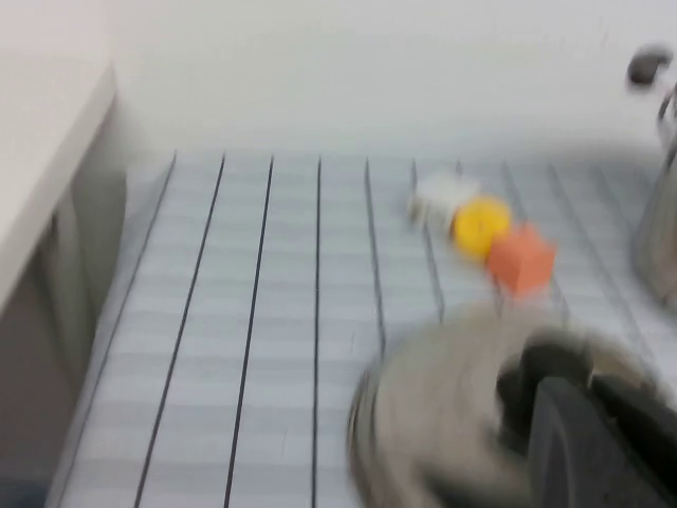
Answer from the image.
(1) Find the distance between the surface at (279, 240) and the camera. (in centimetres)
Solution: That's 55.1 cm.
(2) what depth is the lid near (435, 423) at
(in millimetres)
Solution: Roughly 365 mm.
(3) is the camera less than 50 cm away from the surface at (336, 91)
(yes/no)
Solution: No.
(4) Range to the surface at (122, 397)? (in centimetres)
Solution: About 40.4 cm.
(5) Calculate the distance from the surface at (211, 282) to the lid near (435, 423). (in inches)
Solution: My estimate is 8.6 in.
